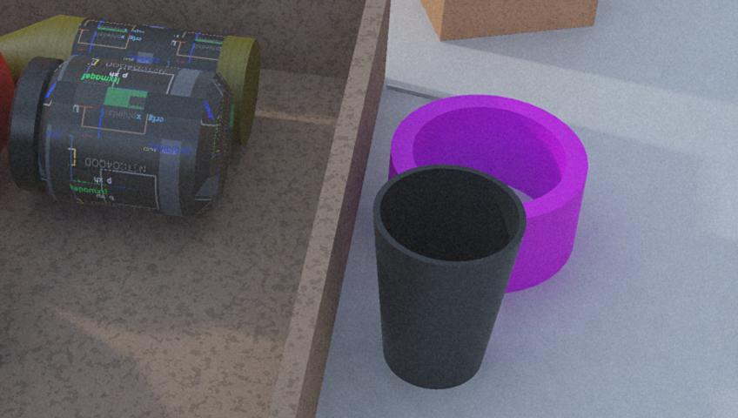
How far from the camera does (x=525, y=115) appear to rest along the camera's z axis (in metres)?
0.79

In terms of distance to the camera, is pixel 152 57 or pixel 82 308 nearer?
pixel 82 308

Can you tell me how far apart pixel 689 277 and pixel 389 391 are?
172 millimetres

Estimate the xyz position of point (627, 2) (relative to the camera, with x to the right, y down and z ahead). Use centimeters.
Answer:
(15.9, -12.7, 96.3)

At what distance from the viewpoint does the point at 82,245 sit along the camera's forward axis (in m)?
0.77

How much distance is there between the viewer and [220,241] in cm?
77.4

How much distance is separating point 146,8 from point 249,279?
0.20 m

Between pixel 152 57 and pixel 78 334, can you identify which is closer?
pixel 78 334

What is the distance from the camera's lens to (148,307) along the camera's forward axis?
737 millimetres

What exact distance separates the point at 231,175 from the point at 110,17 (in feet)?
0.43

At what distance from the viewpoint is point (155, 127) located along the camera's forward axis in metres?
0.73

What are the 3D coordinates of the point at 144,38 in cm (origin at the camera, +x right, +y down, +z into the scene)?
(-11.5, -8.7, 80.4)

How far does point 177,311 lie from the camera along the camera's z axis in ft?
2.42

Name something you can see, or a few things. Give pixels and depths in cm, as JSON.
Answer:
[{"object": "jar", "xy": [122, 134], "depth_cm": 73.2}]

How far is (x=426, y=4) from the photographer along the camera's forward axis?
938mm

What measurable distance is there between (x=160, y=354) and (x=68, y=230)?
98mm

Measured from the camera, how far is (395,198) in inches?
27.24

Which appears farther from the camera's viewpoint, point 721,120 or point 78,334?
point 721,120
